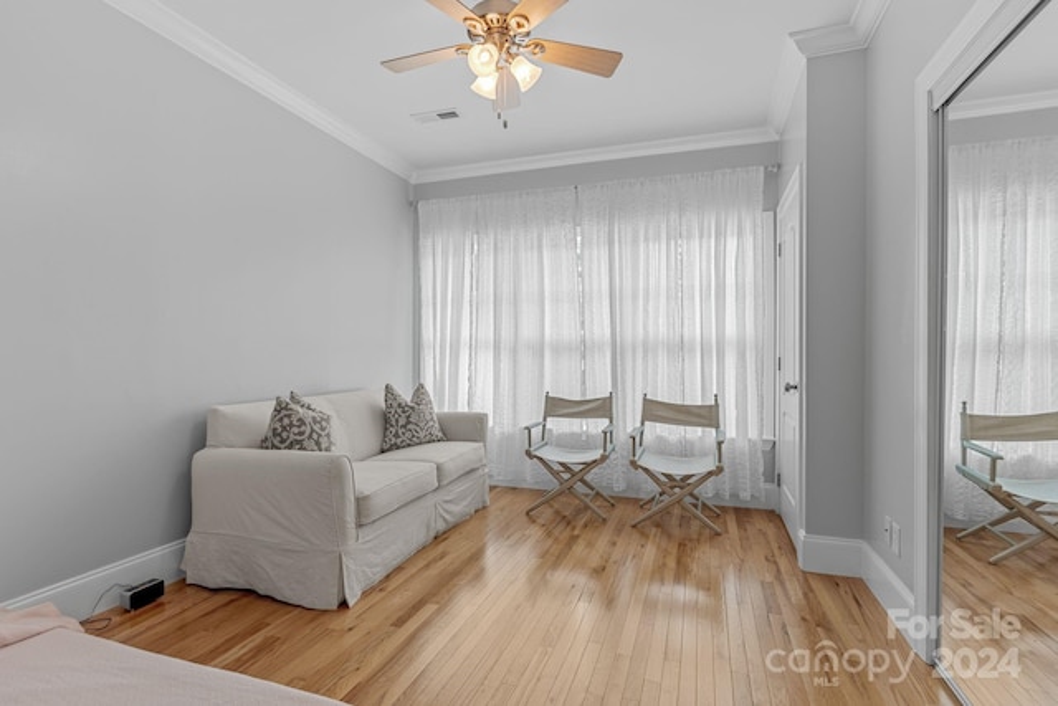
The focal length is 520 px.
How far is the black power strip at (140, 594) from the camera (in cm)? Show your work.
Edges: (120, 602), (165, 587)
Actual span ≈ 22.1 cm
Span in pixels = √((165 − 120)² + (602 − 587)²) = 47 px
Depth = focal length × actual span / span in pixels = 520 × 22.1 / 47 = 244.5 cm
